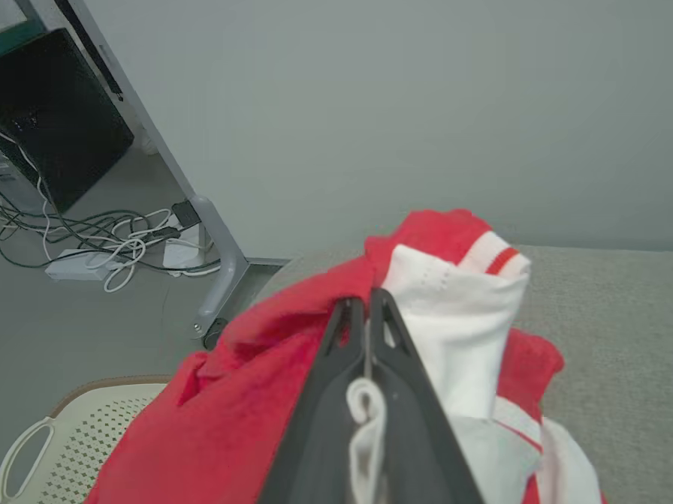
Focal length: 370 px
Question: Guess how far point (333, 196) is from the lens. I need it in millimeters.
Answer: approx. 621 millimeters

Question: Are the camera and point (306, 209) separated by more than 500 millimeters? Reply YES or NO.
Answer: YES

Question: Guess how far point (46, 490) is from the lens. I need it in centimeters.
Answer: approx. 54.5 centimeters

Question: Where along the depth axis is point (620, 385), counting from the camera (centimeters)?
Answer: approx. 17.9 centimeters

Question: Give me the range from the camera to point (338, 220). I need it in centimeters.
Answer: approx. 65.9 centimeters

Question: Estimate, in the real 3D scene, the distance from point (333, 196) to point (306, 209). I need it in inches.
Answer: approx. 2.7 inches

